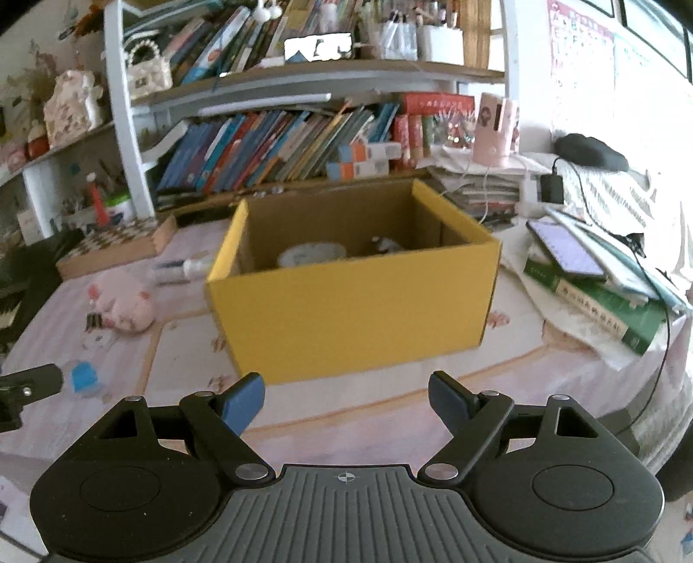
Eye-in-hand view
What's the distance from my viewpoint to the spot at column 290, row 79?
64.8cm

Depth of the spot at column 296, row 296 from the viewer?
23.7cm

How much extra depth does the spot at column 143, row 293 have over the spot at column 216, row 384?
6.2cm

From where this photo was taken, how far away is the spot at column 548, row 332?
31.7cm

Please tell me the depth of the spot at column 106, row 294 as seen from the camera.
33.0cm

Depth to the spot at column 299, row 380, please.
28.9cm

